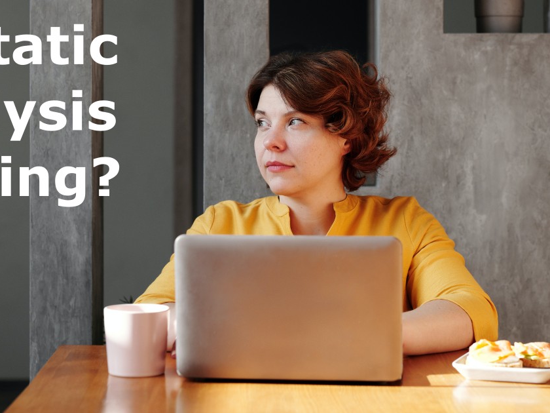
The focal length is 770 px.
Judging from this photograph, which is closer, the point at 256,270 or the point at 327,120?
the point at 256,270

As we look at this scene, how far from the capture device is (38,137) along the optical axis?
2297 mm

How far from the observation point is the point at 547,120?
2.44m

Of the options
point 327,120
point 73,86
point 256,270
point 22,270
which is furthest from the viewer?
point 22,270

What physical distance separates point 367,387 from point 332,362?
0.07 m

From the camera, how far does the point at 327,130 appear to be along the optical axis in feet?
6.34

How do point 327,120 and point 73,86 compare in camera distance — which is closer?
point 327,120

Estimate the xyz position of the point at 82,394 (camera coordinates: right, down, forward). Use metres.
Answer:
(-0.29, 0.28, 1.15)

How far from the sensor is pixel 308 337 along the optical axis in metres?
1.15

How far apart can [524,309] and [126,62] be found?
316 cm

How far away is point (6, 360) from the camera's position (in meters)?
4.66

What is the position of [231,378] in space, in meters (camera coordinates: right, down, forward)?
(-0.07, 0.27, 1.19)

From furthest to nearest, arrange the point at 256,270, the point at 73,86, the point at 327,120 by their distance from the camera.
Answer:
the point at 73,86
the point at 327,120
the point at 256,270

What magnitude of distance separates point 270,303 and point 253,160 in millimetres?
1313

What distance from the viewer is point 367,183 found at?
2.68 meters

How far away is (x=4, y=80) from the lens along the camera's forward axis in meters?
4.68

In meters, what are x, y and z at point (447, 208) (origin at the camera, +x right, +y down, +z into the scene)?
(0.54, 0.01, 2.44)

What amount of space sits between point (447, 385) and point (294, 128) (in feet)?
2.78

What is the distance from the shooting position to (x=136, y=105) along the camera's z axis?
4.79 metres

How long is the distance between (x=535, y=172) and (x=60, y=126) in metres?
1.47

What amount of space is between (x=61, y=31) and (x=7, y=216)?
2656 millimetres

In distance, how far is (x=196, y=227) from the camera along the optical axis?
200 cm

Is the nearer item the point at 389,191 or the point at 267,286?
the point at 267,286
